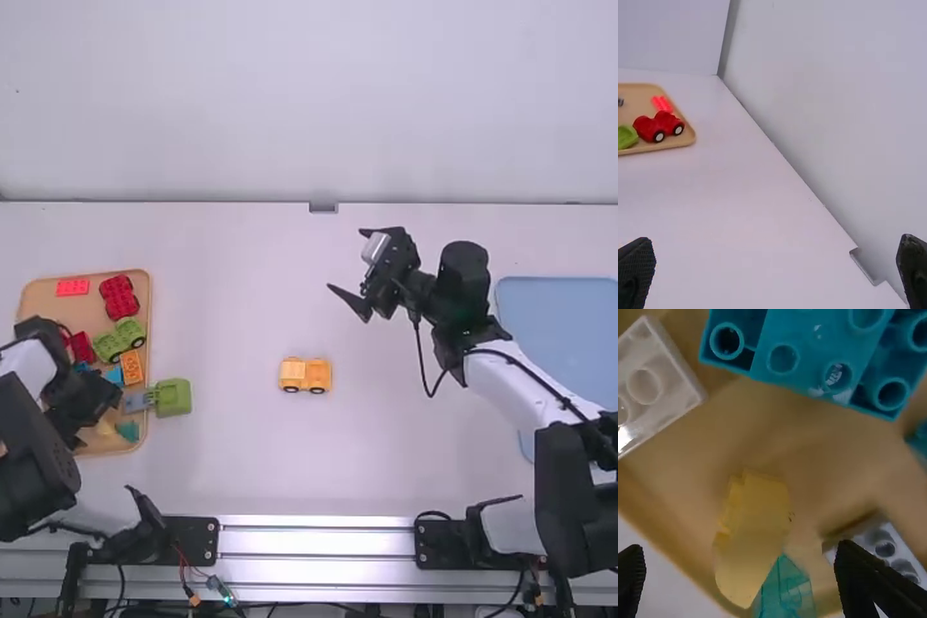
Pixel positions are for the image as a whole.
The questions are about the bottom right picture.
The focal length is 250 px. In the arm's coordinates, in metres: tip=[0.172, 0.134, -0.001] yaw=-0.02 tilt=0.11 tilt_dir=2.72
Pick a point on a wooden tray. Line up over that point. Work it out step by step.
Wooden tray: pixel (673, 470)
Where the gripper would land: (737, 548)
Error right in the image ≈ -0.034 m
Error up in the image ≈ 0.018 m
Image right, in the arm's axes = (cos(yaw), sin(yaw)) = (cos(-0.02), sin(-0.02)) = (1.000, -0.020)
Image up, in the arm's axes = (-sin(yaw), cos(yaw)) = (0.020, 1.000)
Move = error right × image right + error up × image up = -0.034 × (1.000, -0.020) + 0.018 × (0.020, 1.000) = (-0.034, 0.019) m
New position = tip + move = (0.172, 0.134) + (-0.034, 0.019) = (0.138, 0.153) m
Distance to move = √((-0.034)² + 0.019²) = 0.039 m
Already lined up (within 0.02 m)? 0.039 ≥ 0.02, so no
